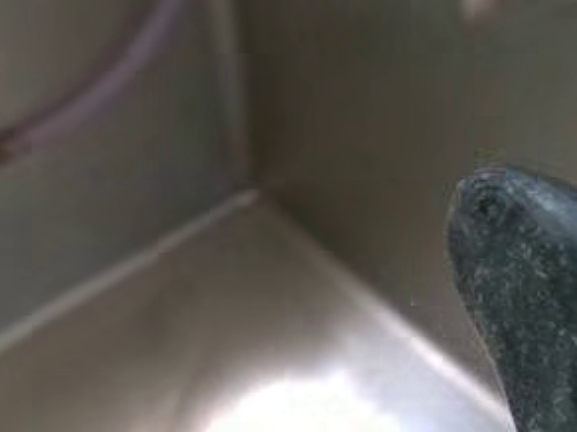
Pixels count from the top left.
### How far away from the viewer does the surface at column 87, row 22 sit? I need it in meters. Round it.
~0.35 m

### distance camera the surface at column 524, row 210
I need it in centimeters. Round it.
~9 cm

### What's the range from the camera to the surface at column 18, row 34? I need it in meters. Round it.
~0.33 m

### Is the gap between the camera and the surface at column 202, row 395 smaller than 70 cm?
yes

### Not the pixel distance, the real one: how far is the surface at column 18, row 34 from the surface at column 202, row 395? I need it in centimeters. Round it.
~20 cm

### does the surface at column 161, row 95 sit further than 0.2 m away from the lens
yes

